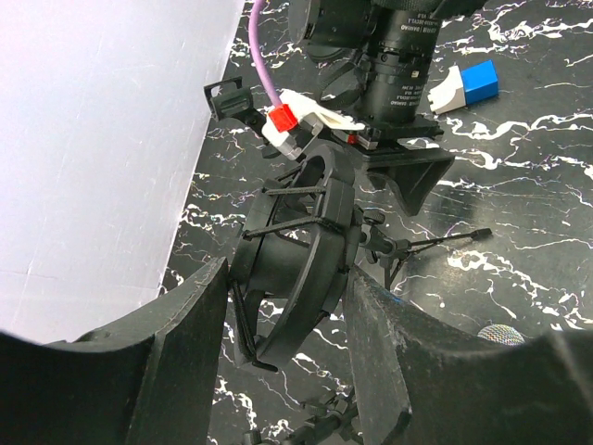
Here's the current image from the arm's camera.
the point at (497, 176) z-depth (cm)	44.9
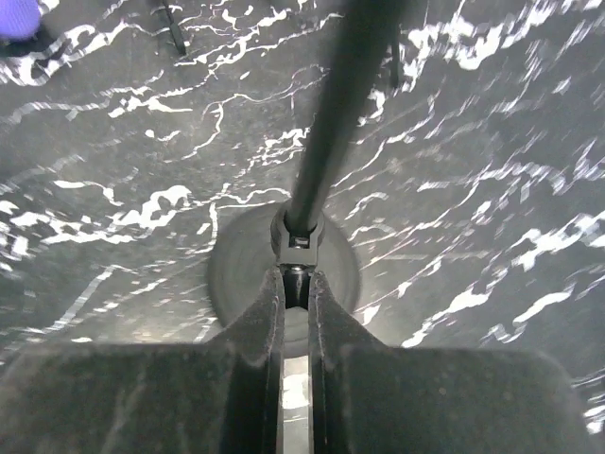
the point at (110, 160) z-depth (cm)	29.1
